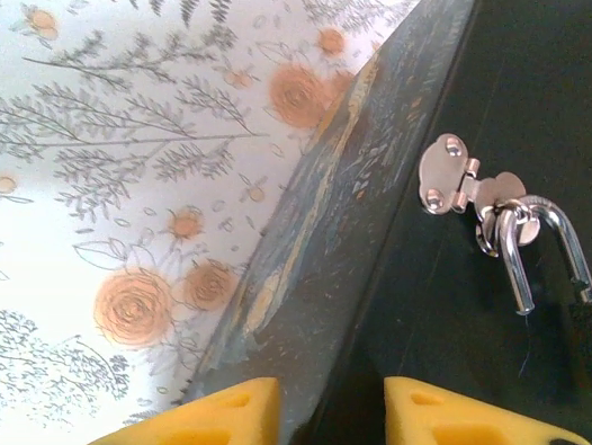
Looking at the spot at (437, 65) and the spot at (37, 252), the one further back is the spot at (37, 252).
As the crow flies, the spot at (386, 336) to the spot at (379, 97) is 10 centimeters.
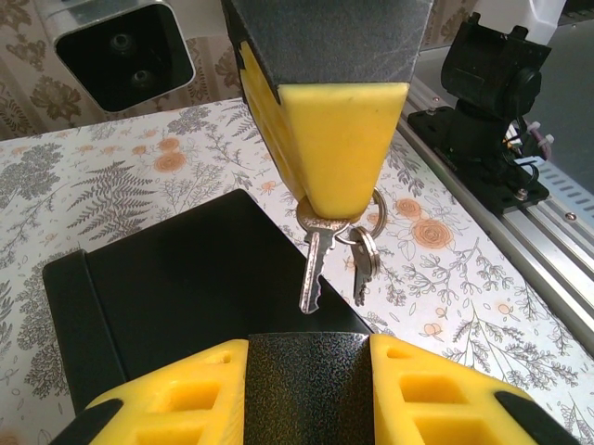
Looking at the spot at (175, 120) and the spot at (131, 325), the one further back is the spot at (175, 120).
As the crow flies, the spot at (131, 325) to the spot at (188, 362) is 6 centimeters.
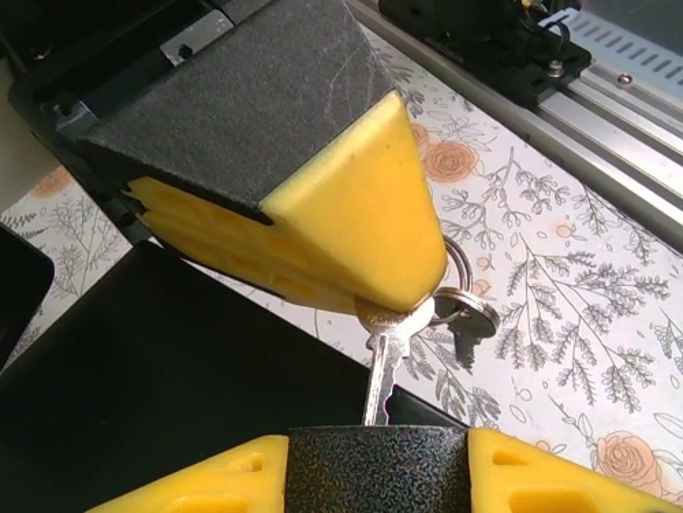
Looking at the spot at (537, 125) and the spot at (196, 244), the one further back is the spot at (537, 125).
As the crow flies, the spot at (196, 244) to the spot at (402, 132) is 6 centimeters.
